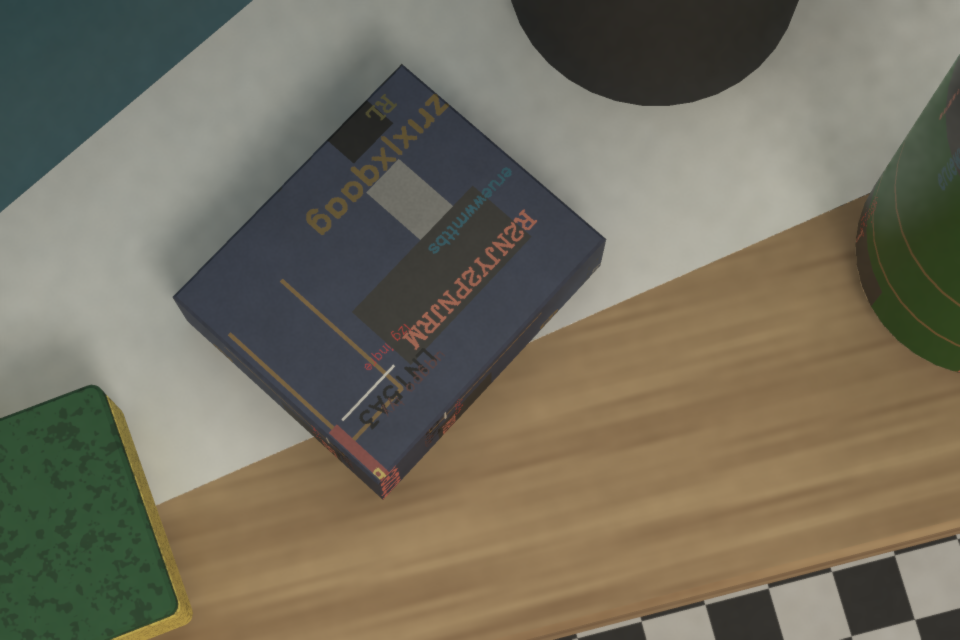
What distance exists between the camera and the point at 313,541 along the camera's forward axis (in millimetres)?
474

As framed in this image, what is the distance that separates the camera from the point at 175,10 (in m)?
0.480

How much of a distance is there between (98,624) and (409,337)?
0.102m

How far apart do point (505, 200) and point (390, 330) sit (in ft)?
0.146

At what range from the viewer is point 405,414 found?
1.493 feet

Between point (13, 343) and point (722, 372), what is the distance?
186mm

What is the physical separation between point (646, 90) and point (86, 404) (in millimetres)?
167

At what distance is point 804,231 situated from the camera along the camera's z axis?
1.624ft

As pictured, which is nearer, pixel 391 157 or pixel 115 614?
pixel 115 614

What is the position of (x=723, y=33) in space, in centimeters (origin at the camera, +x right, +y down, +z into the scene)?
(6.0, -7.1, 46.0)

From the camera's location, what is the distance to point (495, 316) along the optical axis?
0.461 metres

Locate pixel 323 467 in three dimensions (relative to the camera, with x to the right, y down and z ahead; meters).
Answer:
(-0.041, 0.038, 0.479)

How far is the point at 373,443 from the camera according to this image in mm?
453

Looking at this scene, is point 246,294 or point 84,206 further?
point 84,206

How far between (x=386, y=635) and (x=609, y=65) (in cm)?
15.8

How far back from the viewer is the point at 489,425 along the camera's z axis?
1.581 ft

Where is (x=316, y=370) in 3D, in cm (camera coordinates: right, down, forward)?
(-4.0, 1.3, 45.8)

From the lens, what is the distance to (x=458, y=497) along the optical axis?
477 mm

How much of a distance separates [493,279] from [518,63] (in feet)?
0.242

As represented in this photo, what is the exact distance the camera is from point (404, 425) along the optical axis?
0.454 meters
